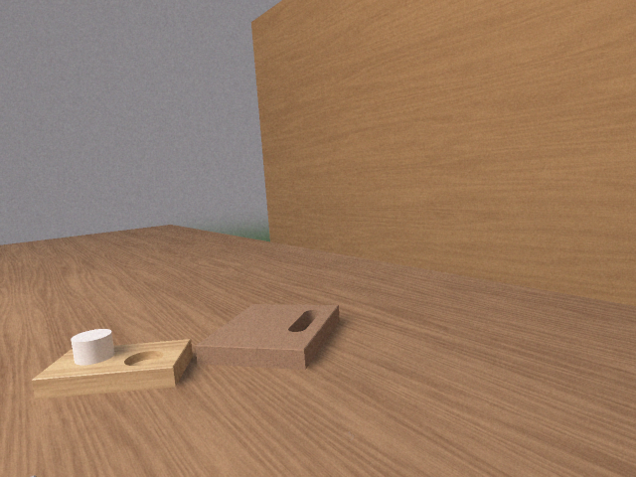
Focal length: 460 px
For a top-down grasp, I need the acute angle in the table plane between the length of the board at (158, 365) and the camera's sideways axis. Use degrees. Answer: 3°
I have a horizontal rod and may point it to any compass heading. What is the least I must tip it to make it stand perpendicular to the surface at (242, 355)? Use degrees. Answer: 0°
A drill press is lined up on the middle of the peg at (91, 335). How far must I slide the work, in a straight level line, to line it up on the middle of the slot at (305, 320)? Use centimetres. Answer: 13 cm
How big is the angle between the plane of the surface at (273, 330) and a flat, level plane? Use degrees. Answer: 0°
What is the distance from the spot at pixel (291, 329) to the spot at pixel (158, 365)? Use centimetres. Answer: 8 cm
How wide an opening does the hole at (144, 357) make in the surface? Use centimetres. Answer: 2 cm
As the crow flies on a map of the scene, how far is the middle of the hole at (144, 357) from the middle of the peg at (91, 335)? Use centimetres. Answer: 3 cm
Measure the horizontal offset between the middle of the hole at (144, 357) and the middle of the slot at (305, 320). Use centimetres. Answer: 10 cm
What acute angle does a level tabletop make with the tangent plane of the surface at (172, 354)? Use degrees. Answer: 0°
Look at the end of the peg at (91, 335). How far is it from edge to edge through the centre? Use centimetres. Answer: 2 cm
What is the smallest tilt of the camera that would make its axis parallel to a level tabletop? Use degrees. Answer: 8°
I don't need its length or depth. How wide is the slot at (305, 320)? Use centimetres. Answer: 1 cm
